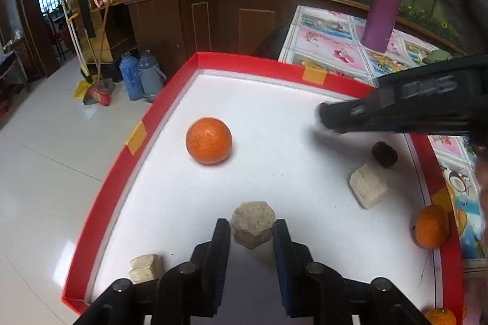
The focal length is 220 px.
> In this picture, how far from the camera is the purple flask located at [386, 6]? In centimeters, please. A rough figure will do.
Roughly 30 cm.
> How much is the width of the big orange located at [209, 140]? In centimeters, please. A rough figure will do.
Roughly 3 cm.
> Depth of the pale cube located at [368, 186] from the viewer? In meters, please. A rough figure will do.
Roughly 0.14 m.
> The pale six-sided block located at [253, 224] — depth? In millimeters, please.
Roughly 120 mm.
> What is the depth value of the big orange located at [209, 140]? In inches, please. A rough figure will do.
Roughly 6 in.
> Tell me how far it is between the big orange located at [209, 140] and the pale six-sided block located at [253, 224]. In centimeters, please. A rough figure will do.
Roughly 6 cm.
